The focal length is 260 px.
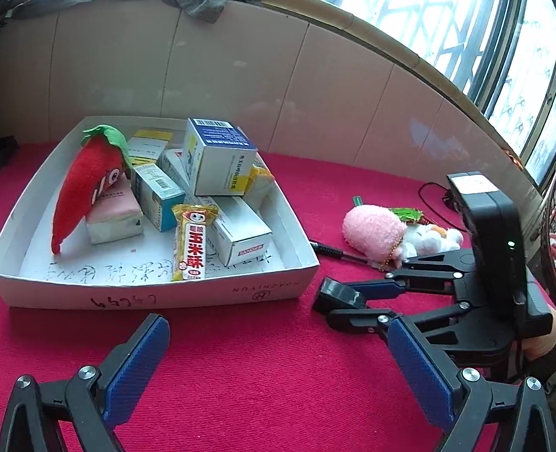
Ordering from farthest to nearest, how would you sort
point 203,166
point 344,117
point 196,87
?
point 344,117 > point 196,87 > point 203,166

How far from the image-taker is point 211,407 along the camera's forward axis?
126 mm

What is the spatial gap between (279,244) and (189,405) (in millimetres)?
168

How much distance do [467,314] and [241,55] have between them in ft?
1.385

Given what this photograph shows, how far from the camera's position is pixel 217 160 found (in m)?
0.217

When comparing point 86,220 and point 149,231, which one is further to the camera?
point 149,231

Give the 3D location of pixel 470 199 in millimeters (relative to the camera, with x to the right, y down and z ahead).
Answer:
(106, -17, 117)

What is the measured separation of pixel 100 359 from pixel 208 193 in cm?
16.6

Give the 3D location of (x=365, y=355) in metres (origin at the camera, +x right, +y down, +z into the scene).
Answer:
(0.071, 0.104, 0.188)

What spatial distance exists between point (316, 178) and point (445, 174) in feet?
1.699

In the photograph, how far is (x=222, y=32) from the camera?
308 mm

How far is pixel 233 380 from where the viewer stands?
14.5cm

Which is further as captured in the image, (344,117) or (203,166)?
(344,117)

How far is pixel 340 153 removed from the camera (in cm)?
52.0

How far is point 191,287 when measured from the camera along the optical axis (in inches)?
6.00

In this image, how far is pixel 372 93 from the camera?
0.451 m

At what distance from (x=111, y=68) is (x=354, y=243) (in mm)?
416

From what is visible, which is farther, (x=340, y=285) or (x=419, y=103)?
(x=419, y=103)

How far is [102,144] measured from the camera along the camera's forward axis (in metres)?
0.177

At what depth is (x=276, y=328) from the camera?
18.8cm

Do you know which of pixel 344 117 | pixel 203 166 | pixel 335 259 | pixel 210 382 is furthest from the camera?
pixel 344 117

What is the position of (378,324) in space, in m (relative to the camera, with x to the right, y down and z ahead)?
(0.073, 0.070, 0.170)

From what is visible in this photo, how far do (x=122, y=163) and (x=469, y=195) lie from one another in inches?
10.23
